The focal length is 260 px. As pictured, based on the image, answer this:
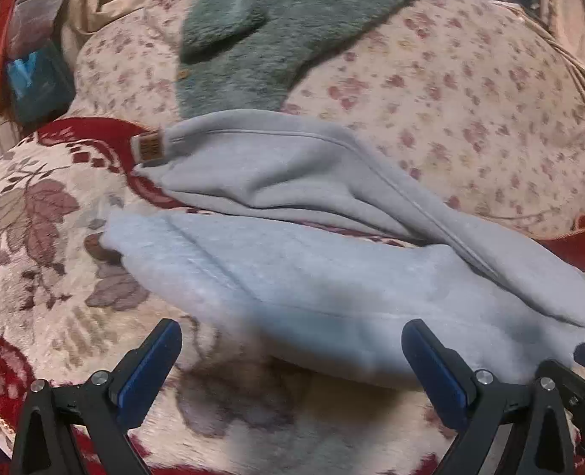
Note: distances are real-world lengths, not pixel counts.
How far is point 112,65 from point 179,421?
67.6 cm

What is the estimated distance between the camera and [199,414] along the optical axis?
0.485 feet

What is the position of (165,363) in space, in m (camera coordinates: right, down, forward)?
(-0.051, 0.050, 0.086)

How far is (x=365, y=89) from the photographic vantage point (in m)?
0.386

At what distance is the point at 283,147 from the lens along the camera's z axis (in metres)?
0.342

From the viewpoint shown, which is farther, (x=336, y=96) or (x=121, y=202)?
(x=336, y=96)

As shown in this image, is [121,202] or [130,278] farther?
[121,202]

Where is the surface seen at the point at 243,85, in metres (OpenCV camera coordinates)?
(-0.075, -0.235, 0.351)

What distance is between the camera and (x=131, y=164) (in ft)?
1.215

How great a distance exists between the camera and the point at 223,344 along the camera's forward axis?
7.76 inches

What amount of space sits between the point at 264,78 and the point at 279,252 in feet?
0.899

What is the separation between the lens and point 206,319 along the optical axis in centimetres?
17.5

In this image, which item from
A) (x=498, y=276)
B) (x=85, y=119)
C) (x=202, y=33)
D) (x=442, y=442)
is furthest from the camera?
(x=85, y=119)

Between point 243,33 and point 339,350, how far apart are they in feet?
1.487

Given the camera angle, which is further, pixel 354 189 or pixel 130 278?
pixel 354 189

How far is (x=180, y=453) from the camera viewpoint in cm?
12.3

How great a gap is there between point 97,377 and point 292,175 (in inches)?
13.00

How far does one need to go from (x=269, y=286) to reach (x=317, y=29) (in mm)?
395

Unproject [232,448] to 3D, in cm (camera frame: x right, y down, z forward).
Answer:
(-4.1, 14.1, 13.0)

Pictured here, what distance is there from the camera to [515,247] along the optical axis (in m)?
0.284

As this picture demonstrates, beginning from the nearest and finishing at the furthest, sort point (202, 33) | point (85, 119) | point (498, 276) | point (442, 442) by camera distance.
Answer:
point (442, 442), point (498, 276), point (202, 33), point (85, 119)

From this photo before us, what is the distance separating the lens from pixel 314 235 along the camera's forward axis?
294 millimetres

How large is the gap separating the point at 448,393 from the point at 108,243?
0.251 metres
